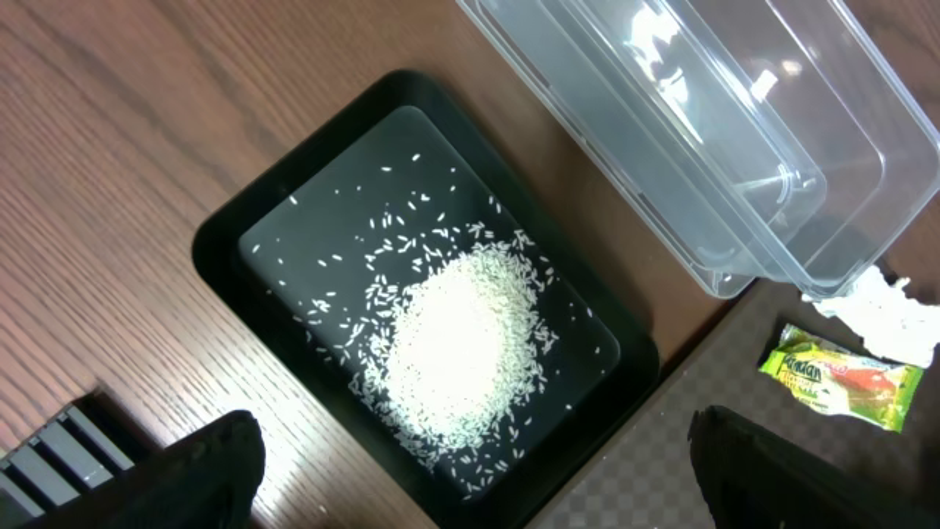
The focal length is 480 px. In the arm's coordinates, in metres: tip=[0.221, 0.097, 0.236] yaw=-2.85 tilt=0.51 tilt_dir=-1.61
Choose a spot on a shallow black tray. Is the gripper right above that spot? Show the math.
Shallow black tray: at (403, 119)
Spot straight below the gripper: (408, 323)
Error right in the image ≈ -0.006 m
Error up in the image ≈ 0.144 m
Image right, in the arm's axes = (cos(yaw), sin(yaw)) = (cos(-2.85), sin(-2.85)) = (-0.958, -0.287)
Image up, in the arm's axes = (-sin(yaw), cos(yaw)) = (0.287, -0.958)
Move = error right · image right + error up · image up = -0.006 · (-0.958, -0.287) + 0.144 · (0.287, -0.958) = (0.047, -0.136) m
New position = tip + move = (0.221, 0.097) + (0.047, -0.136) = (0.268, -0.039) m
Length of the move = √(0.047² + (-0.136)²) = 0.144 m
Lined up (within 0.02 m)? 0.144 ≥ 0.02, so no
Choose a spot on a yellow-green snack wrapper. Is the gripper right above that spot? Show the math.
Yellow-green snack wrapper: at (846, 384)
Spot straight below the gripper: (408, 323)
Error right in the image ≈ 0.347 m
Error up in the image ≈ -0.051 m
Image right, in the arm's axes = (cos(yaw), sin(yaw)) = (cos(-2.85), sin(-2.85)) = (-0.958, -0.287)
Image up, in the arm's axes = (-sin(yaw), cos(yaw)) = (0.287, -0.958)
Move = error right · image right + error up · image up = 0.347 · (-0.958, -0.287) + (-0.051) · (0.287, -0.958) = (-0.347, -0.051) m
New position = tip + move = (0.221, 0.097) + (-0.347, -0.051) = (-0.126, 0.046) m
Length of the move = √((-0.347)² + (-0.051)²) = 0.351 m
Lined up (within 0.02 m)? 0.351 ≥ 0.02, so no
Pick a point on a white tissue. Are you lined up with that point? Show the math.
White tissue: at (896, 324)
Spot straight below the gripper: (408, 323)
Error right in the image ≈ 0.389 m
Error up in the image ≈ -0.003 m
Image right, in the arm's axes = (cos(yaw), sin(yaw)) = (cos(-2.85), sin(-2.85)) = (-0.958, -0.287)
Image up, in the arm's axes = (-sin(yaw), cos(yaw)) = (0.287, -0.958)
Move = error right · image right + error up · image up = 0.389 · (-0.958, -0.287) + (-0.003) · (0.287, -0.958) = (-0.374, -0.109) m
New position = tip + move = (0.221, 0.097) + (-0.374, -0.109) = (-0.153, -0.012) m
Length of the move = √((-0.374)² + (-0.109)²) = 0.390 m
Lined up (within 0.02 m)? 0.390 ≥ 0.02, so no
